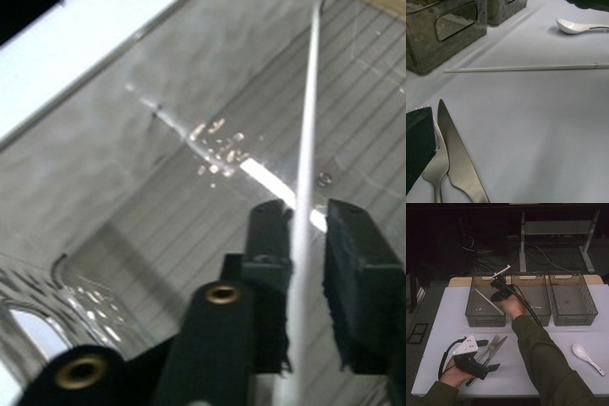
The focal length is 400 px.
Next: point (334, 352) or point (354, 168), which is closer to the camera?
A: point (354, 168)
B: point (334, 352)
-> B
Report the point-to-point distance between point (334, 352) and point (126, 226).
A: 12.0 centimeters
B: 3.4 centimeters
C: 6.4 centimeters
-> A
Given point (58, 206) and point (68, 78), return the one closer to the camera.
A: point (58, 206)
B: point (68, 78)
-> A
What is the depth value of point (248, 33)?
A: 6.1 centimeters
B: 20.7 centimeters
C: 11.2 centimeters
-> B
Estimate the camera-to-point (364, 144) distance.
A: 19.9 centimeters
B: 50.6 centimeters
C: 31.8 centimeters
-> A
